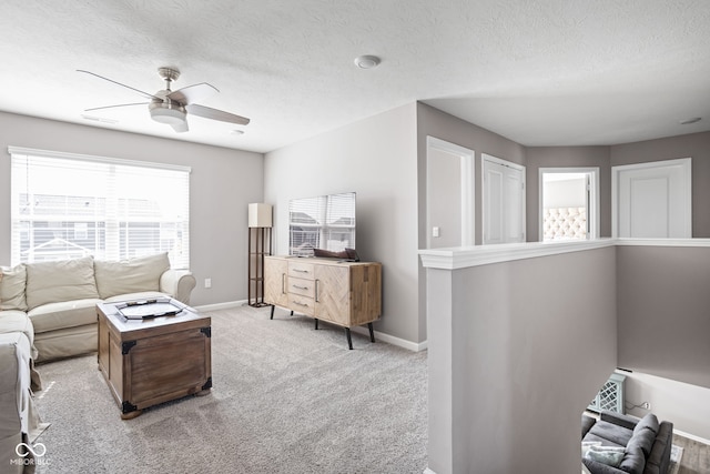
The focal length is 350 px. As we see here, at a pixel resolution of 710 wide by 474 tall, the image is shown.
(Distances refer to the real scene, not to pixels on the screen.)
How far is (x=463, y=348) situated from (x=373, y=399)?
117 cm

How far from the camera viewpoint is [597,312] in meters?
3.09

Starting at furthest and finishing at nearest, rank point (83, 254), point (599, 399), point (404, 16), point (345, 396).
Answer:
point (599, 399), point (83, 254), point (345, 396), point (404, 16)

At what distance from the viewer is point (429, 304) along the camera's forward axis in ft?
5.11

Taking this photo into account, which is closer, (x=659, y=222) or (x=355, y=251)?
(x=355, y=251)

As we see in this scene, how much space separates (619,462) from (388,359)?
3.65 meters

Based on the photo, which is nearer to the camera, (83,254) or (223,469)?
(223,469)

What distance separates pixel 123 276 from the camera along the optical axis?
393cm

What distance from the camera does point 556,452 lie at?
93.6 inches

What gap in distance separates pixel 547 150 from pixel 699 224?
2.10 metres

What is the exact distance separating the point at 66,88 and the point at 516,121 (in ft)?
15.1

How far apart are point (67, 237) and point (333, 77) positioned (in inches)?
144

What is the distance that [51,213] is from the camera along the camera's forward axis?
3961 mm

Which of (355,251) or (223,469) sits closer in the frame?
(223,469)

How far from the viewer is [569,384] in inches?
102

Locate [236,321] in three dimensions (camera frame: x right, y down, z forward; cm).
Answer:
(-152, 108, 445)

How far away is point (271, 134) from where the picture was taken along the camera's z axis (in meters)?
4.62

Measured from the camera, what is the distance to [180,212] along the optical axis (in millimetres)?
4898

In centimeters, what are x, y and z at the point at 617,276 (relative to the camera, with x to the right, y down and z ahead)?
(269, 41, 355)

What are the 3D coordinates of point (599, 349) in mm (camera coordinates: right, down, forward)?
(2226, 1019, 3156)

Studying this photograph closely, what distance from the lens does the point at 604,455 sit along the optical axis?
4.53 metres

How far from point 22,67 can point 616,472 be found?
23.3 ft

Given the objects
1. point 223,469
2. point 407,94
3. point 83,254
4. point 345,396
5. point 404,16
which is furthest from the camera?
point 83,254
